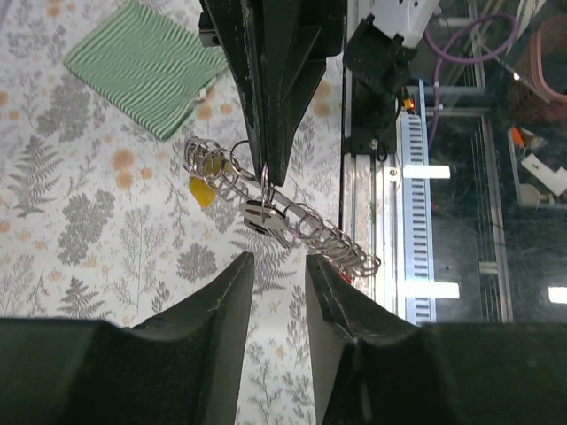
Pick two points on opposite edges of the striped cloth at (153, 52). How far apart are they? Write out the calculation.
True span ~ 19.0 cm
Edge pixels: (114, 104), (176, 24)
Span in pixels = sqrt((176 - 114)**2 + (104 - 24)**2) = 101 px
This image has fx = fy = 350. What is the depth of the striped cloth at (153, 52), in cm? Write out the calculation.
Distance = focal length * true span / span in pixels = 350 * 19.0 / 101 = 65.8 cm
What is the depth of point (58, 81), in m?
0.648
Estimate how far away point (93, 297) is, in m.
0.515
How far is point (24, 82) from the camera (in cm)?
65.5
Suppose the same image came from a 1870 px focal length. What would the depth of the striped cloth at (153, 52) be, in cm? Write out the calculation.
Distance = focal length * true span / span in pixels = 1870 * 19.0 / 101 = 351.8 cm
